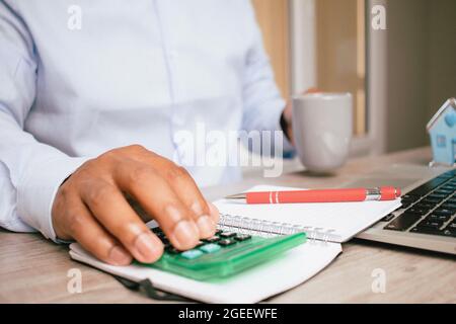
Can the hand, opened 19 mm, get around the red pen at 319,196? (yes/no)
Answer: Yes
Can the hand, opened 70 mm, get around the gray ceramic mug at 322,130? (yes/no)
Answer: No
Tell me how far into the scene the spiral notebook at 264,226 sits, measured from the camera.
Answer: 544 mm
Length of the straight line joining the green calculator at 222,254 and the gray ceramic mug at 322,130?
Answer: 363 mm
